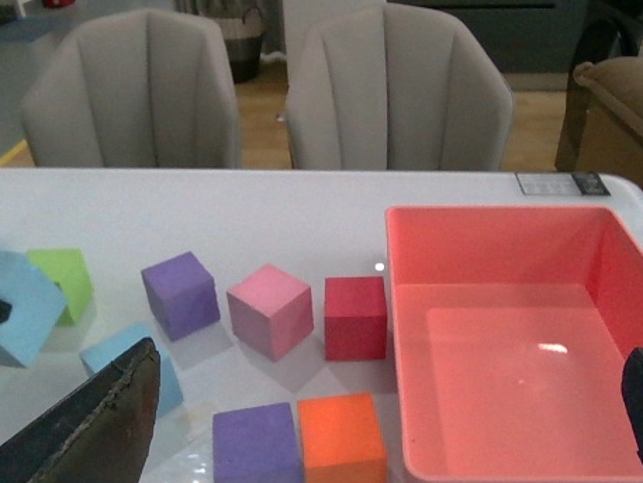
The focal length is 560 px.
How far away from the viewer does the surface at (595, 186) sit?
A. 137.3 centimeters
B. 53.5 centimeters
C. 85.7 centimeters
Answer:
C. 85.7 centimeters
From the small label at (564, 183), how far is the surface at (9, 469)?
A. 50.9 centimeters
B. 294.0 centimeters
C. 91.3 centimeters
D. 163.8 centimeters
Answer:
C. 91.3 centimeters
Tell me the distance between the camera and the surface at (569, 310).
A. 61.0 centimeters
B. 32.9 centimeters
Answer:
A. 61.0 centimeters
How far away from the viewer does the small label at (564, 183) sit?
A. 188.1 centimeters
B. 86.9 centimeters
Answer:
B. 86.9 centimeters
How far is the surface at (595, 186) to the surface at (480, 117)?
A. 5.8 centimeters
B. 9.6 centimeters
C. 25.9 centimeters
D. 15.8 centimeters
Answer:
C. 25.9 centimeters
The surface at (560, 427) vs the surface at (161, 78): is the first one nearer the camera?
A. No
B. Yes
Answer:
B. Yes
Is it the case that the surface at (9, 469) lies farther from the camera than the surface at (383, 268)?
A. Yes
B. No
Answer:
B. No
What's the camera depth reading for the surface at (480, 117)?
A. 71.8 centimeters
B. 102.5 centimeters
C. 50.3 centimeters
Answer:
B. 102.5 centimeters
